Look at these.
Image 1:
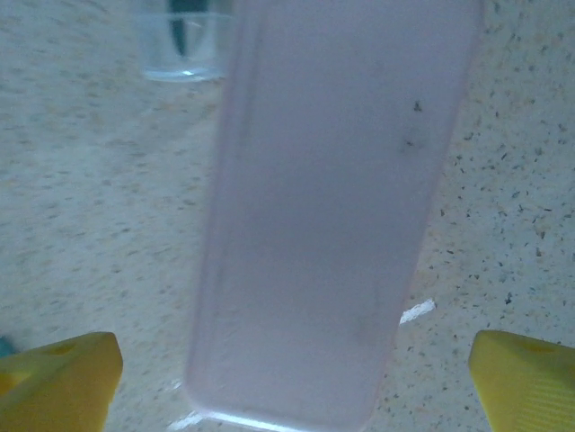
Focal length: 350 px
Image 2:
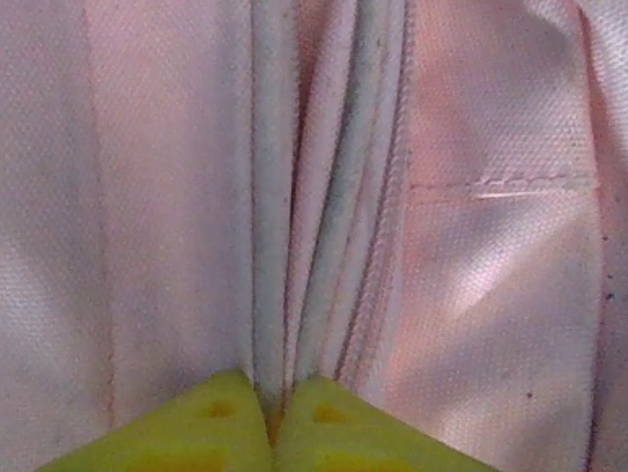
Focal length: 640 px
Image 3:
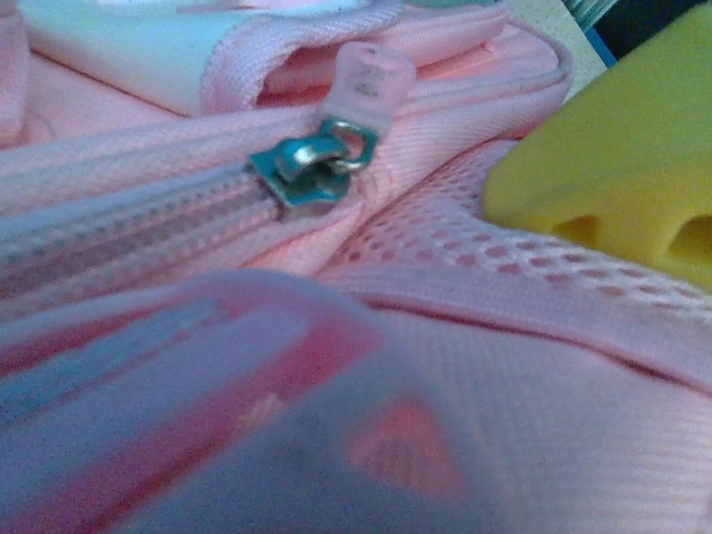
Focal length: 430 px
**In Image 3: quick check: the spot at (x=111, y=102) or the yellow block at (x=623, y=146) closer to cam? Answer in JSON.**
{"answer": "yellow block at (x=623, y=146)"}

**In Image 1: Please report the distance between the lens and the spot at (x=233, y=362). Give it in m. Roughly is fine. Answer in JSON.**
{"answer_m": 0.15}

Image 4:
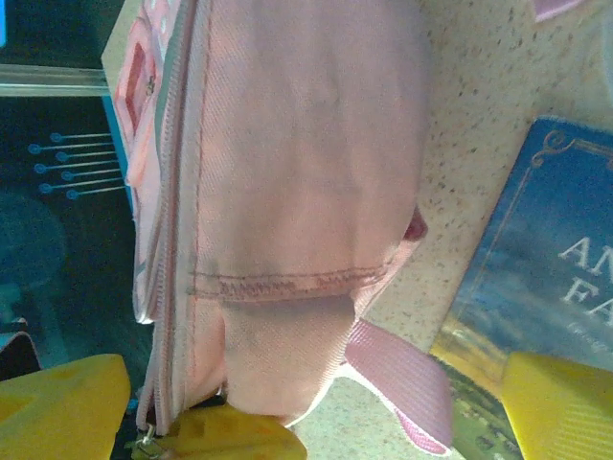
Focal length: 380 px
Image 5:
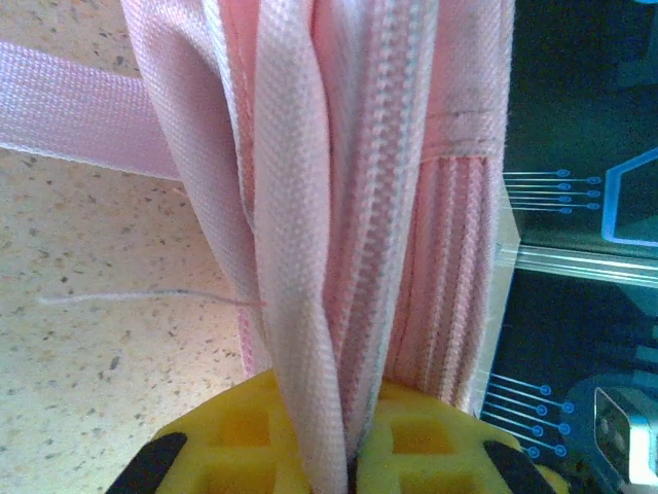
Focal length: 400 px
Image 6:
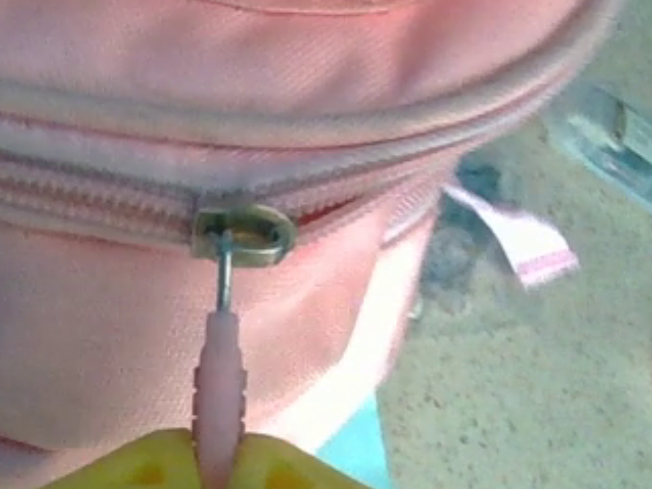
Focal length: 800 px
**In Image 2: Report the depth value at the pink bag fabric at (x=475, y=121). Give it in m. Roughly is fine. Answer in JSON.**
{"answer_m": 0.10}

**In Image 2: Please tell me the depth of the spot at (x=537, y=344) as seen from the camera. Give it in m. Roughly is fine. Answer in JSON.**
{"answer_m": 0.11}

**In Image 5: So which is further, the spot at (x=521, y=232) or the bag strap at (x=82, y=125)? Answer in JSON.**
{"answer": "spot at (x=521, y=232)"}

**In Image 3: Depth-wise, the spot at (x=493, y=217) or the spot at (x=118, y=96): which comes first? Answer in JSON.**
{"answer": "spot at (x=493, y=217)"}

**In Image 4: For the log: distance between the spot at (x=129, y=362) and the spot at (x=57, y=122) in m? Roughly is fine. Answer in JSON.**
{"answer_m": 0.49}

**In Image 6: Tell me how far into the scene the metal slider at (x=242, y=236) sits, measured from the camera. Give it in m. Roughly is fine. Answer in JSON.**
{"answer_m": 0.11}

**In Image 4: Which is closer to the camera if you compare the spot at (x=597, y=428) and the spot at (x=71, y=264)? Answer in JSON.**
{"answer": "spot at (x=597, y=428)"}

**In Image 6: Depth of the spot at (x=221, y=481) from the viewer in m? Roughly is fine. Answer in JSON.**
{"answer_m": 0.08}

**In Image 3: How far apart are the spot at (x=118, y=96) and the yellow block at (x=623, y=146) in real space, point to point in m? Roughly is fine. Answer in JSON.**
{"answer_m": 0.14}

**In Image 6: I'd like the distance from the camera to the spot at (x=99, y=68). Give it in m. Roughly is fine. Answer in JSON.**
{"answer_m": 0.11}

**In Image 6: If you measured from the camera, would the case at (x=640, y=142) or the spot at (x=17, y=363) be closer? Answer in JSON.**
{"answer": "spot at (x=17, y=363)"}

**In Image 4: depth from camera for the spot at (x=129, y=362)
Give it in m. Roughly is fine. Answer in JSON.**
{"answer_m": 0.75}

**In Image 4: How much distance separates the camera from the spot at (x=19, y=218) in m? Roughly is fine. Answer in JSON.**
{"answer_m": 0.66}

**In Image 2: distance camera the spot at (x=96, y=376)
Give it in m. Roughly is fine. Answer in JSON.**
{"answer_m": 0.09}

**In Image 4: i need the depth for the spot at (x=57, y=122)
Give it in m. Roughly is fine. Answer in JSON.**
{"answer_m": 0.70}

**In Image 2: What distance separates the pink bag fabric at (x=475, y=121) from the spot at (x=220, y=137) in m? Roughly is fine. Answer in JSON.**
{"answer_m": 0.04}

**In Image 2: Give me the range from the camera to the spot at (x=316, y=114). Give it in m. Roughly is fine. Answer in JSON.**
{"answer_m": 0.09}

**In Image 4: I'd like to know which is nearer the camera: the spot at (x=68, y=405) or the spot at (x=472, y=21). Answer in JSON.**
{"answer": "spot at (x=68, y=405)"}

